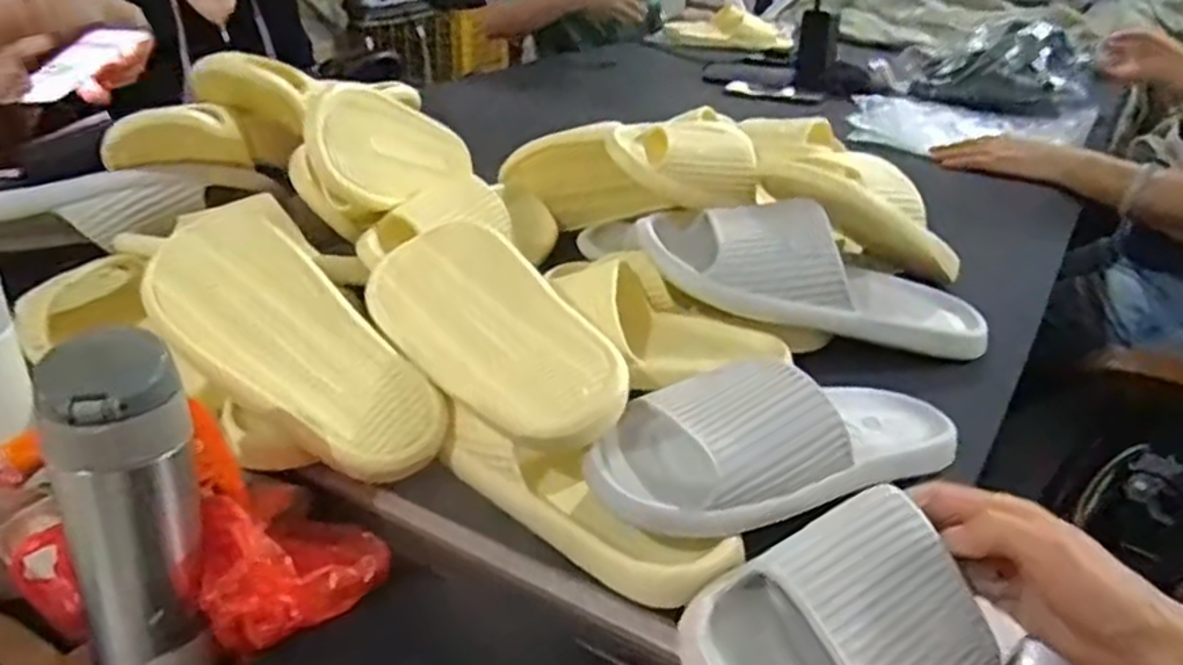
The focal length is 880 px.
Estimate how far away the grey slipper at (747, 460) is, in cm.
52.0
